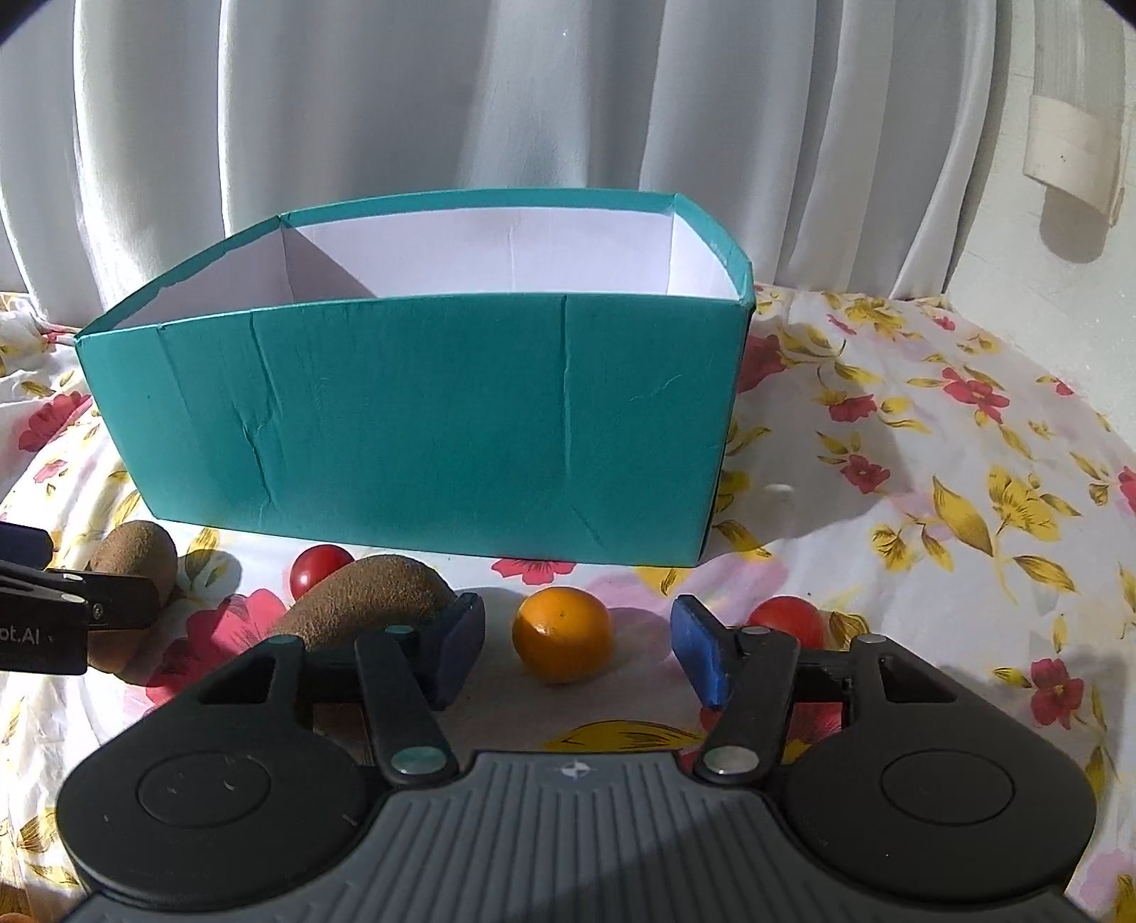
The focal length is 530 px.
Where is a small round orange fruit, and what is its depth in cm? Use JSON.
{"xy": [565, 634], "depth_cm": 13.8}
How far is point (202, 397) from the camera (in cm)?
16.6
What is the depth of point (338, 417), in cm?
16.9
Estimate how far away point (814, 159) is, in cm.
37.9
